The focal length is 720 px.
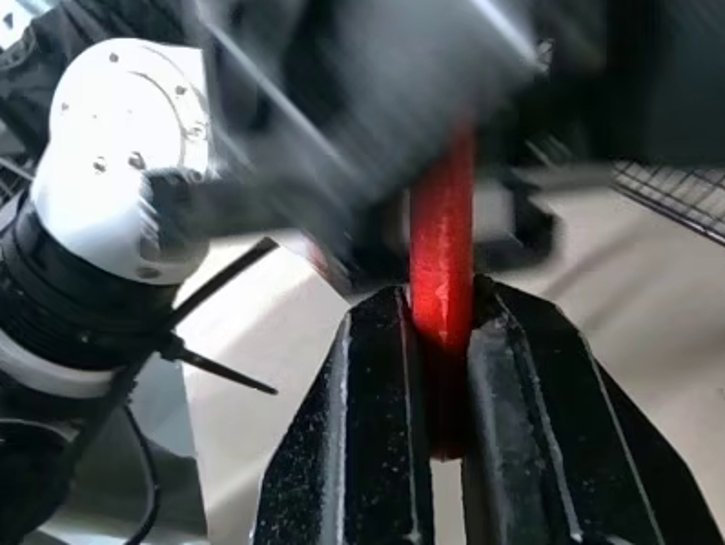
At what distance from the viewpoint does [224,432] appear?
0.324m

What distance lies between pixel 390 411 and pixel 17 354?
205 millimetres

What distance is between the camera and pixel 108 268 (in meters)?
0.223

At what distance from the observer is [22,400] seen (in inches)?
9.71

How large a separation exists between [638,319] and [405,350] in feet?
0.586

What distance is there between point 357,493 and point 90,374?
207 mm

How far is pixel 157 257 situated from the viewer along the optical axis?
0.222 meters

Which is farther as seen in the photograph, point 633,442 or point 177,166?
point 177,166

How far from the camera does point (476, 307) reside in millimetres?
84

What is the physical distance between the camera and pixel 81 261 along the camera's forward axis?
22.2cm

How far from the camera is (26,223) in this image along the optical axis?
228 mm

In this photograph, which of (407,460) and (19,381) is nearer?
(407,460)

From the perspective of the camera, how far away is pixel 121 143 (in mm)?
205

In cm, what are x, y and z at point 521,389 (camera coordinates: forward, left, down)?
(7.1, -1.6, 1.1)

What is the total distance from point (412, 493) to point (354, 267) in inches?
1.76

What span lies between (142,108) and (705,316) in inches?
7.06

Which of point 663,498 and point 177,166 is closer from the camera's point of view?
point 663,498

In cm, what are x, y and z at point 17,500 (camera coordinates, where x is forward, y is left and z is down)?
(25.4, 12.1, 8.0)

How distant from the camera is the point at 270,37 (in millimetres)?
86

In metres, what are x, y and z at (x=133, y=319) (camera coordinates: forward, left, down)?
(0.238, 0.075, 0.016)
